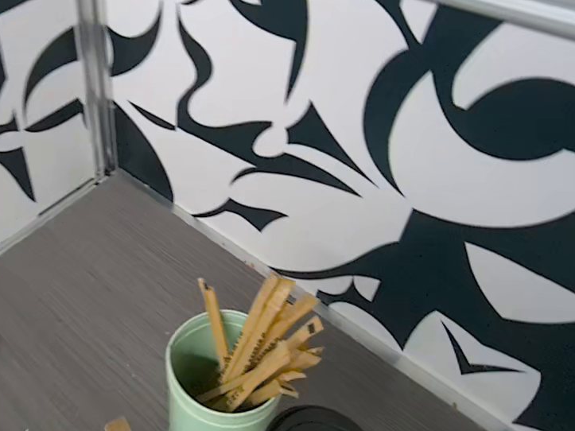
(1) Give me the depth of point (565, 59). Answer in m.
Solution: around 0.491 m
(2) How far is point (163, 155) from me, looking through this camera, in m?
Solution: around 0.825 m
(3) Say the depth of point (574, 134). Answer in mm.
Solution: around 516 mm
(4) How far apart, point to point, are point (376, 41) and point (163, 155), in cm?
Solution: around 38.1 cm
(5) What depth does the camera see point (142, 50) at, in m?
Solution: around 0.734 m
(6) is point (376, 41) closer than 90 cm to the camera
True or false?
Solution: true
